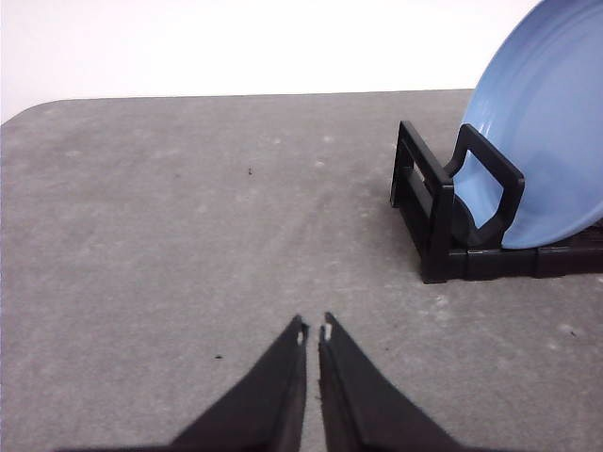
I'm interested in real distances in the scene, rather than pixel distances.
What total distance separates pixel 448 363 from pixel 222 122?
45.7cm

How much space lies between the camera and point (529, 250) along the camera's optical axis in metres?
0.303

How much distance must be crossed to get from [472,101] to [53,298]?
14.98 inches

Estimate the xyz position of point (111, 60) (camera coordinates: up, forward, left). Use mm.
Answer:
(256, 669, 314)

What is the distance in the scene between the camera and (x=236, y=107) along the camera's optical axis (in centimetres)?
65.0

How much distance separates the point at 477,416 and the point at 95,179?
0.417m

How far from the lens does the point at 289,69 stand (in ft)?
2.272

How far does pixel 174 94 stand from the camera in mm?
703

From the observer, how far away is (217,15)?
2.113ft

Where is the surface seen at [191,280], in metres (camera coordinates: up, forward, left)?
(-0.040, 0.315, 0.090)

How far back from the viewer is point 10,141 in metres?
0.544

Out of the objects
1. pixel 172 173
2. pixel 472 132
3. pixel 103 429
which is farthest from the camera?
pixel 172 173

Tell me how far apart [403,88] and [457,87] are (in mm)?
91

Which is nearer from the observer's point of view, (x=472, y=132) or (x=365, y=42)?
(x=472, y=132)

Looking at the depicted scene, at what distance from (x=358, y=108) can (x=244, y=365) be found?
18.88 inches

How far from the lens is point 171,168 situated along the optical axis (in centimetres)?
47.5

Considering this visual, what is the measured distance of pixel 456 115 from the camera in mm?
612

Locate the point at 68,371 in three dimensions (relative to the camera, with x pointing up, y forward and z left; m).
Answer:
(-0.084, 0.248, 0.142)

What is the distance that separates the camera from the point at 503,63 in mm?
376

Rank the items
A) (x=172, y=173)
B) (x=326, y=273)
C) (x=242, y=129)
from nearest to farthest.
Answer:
(x=326, y=273)
(x=172, y=173)
(x=242, y=129)

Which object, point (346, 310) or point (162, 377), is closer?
point (162, 377)

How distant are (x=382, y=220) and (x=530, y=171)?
12.3 cm

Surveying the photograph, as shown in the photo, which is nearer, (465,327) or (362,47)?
(465,327)
